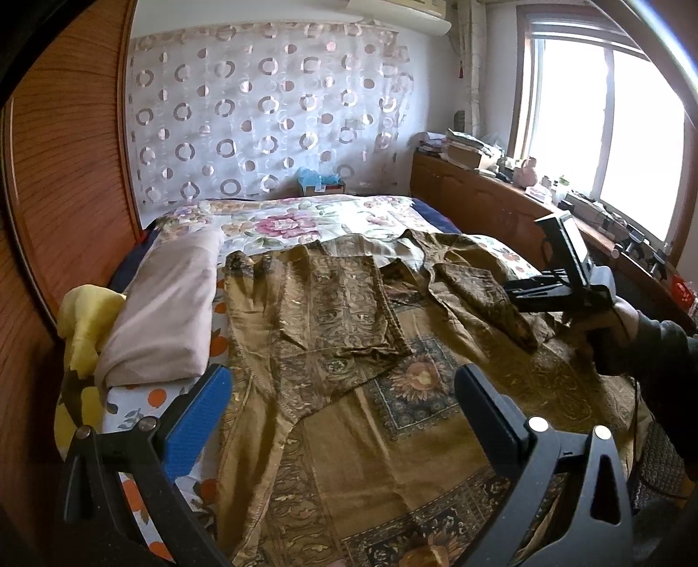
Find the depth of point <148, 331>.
21.7 cm

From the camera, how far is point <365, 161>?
196.7 cm

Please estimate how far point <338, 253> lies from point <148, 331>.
26.8 cm

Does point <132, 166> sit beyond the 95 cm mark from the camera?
yes

